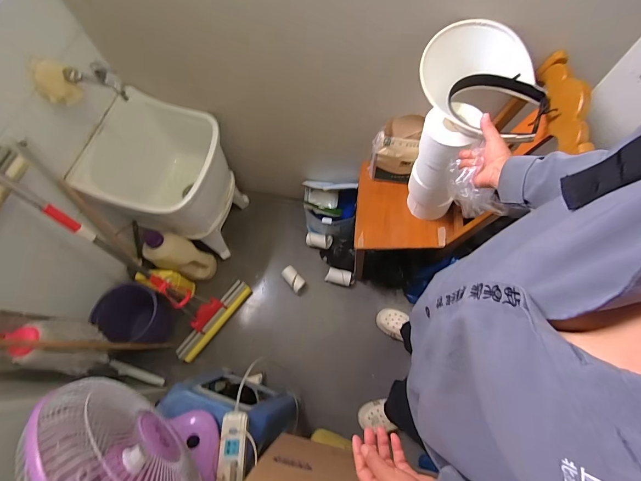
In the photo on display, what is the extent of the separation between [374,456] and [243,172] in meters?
1.310

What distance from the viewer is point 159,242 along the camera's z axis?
1134mm

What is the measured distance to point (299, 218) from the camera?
5.223 ft

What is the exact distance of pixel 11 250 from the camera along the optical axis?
91.1cm

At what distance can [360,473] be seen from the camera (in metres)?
0.432

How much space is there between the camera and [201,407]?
0.806m

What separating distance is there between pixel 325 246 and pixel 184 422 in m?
0.850

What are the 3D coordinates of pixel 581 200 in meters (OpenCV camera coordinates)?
(0.219, -0.033, 0.261)

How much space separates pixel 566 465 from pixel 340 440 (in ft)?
3.450

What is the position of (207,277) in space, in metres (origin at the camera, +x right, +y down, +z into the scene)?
(-0.489, 0.158, 1.355)

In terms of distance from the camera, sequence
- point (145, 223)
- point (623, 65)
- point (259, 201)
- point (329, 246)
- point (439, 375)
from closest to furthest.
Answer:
point (439, 375) < point (623, 65) < point (145, 223) < point (329, 246) < point (259, 201)

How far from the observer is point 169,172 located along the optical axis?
1195 mm

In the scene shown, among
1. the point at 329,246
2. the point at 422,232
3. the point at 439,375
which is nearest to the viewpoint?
the point at 439,375

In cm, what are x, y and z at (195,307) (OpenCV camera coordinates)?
(-49.2, 26.5, 123.1)

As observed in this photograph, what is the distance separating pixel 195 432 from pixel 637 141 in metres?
0.926

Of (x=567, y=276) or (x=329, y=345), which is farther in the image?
(x=329, y=345)

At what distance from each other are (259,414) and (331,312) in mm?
588

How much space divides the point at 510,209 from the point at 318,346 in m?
1.003

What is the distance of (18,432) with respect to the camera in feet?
2.173

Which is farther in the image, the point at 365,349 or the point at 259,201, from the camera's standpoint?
the point at 259,201

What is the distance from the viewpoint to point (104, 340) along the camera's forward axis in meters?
1.007

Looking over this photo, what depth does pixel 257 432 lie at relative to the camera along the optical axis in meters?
0.800

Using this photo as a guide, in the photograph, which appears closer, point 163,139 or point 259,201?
point 163,139
